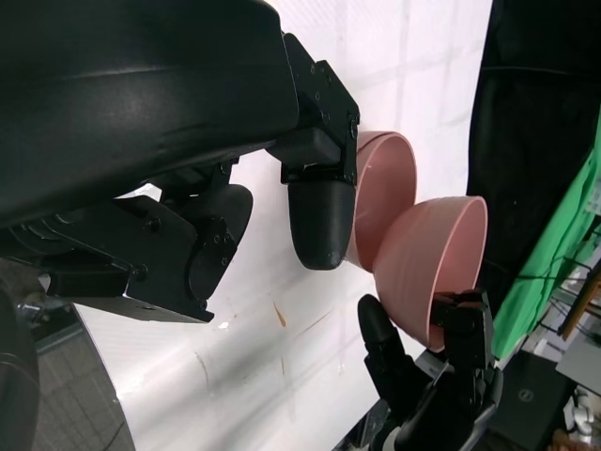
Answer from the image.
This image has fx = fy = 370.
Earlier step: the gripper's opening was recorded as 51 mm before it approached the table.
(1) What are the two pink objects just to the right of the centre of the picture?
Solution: Two bowls.
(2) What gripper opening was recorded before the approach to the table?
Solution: 51 mm
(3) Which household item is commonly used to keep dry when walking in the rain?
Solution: An umbrella.
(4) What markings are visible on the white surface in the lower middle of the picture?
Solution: The white surface bears a few small orange-brown streaks.
(5) Tell me the distance between the camera and the tilted bowl at <437, 258>. Roughly is fine.
Solution: 233 mm
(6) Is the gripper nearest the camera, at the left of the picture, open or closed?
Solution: It is open.
